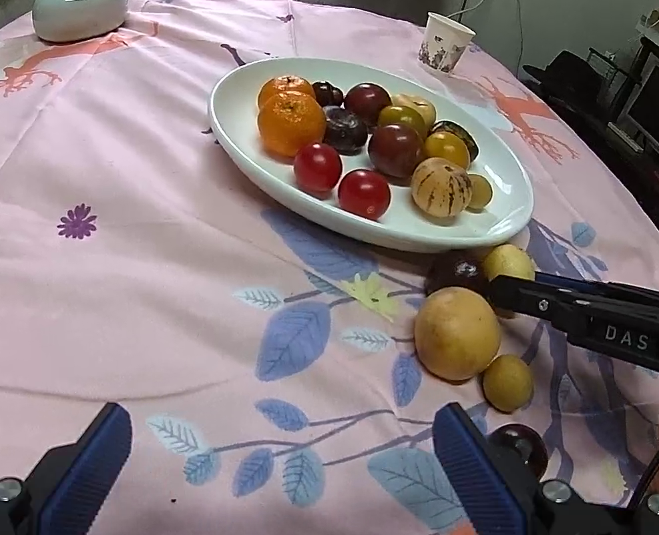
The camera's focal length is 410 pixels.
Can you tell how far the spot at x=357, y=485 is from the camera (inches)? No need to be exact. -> Approx. 6 inches.
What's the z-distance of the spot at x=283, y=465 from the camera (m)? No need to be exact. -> Approx. 0.15 metres.
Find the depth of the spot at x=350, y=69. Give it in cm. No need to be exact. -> Approx. 38 centimetres.
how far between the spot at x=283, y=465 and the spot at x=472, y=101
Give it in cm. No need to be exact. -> Approx. 49 centimetres.
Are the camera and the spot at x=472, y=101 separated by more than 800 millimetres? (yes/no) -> No.
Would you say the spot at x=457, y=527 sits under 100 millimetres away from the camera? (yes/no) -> No.
